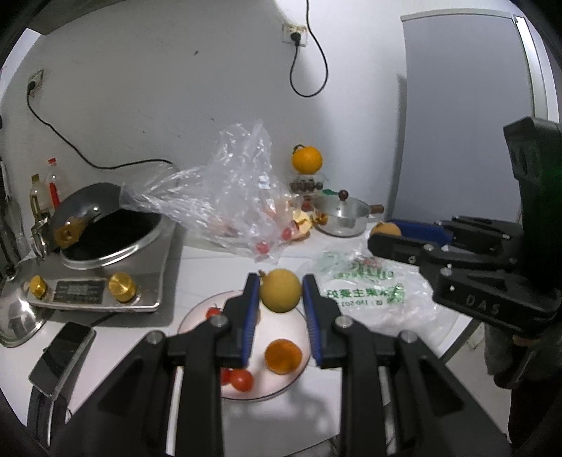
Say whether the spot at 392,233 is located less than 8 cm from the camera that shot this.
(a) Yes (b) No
b
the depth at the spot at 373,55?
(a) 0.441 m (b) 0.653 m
b
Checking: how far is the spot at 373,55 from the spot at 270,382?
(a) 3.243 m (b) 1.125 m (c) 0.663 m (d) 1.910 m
b
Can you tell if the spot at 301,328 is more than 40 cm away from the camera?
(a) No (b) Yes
a
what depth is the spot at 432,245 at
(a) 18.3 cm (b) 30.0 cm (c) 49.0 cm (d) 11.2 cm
d
